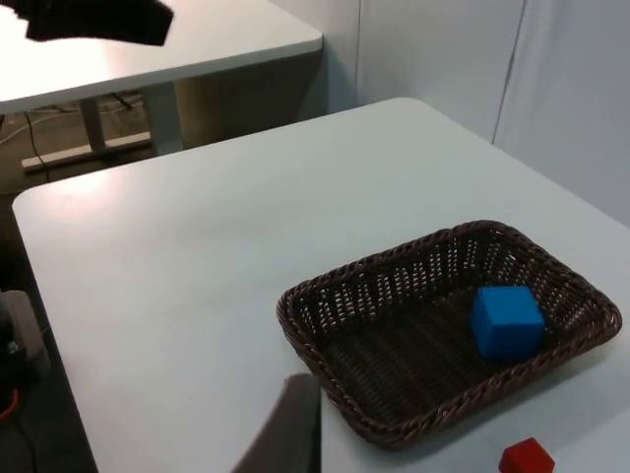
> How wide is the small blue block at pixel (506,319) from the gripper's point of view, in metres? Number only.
0.074
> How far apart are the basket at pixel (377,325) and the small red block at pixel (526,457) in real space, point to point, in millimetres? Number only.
196
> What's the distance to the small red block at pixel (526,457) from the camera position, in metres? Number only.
0.495
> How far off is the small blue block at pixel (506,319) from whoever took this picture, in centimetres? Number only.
56.4
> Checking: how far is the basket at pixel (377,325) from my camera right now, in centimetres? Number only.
63.3
